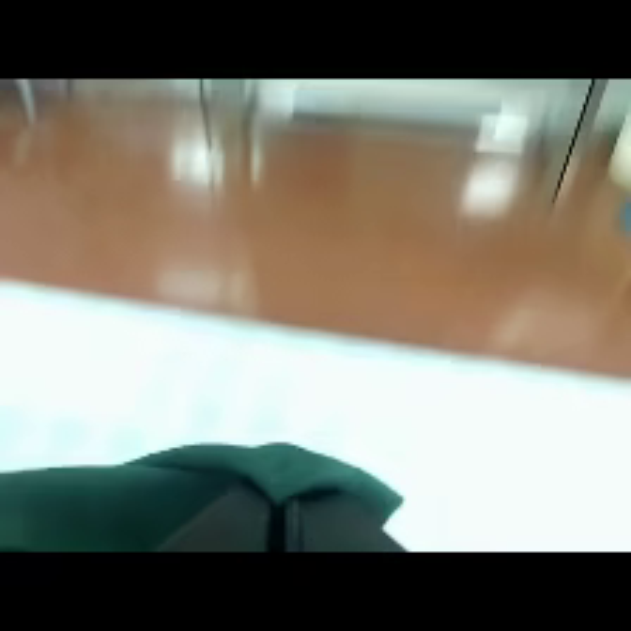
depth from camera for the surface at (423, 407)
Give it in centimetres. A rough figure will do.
Depth: 82 centimetres.
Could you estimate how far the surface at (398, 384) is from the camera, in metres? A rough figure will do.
I'd say 0.85 metres.
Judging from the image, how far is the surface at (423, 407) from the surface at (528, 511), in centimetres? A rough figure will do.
Roughly 17 centimetres.
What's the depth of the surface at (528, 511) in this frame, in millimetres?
Approximately 720 millimetres.
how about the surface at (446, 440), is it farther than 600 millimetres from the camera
Yes.
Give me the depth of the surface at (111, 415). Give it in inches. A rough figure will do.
About 32 inches from the camera.
